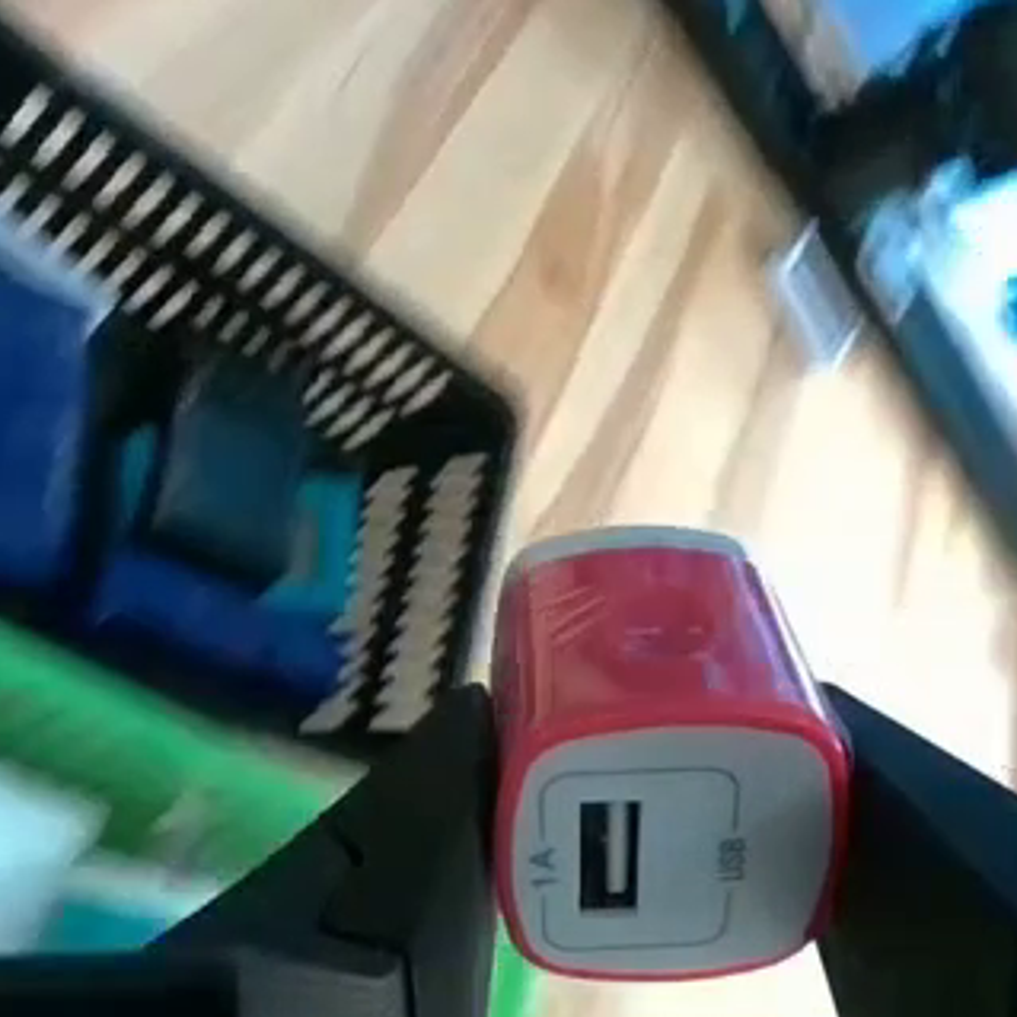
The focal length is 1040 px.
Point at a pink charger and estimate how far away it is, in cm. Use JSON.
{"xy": [677, 763], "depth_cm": 8.2}
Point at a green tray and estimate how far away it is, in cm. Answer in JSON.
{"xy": [4, 690], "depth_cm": 17.6}
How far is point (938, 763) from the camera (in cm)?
8.5
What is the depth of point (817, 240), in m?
0.55
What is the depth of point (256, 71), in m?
0.30
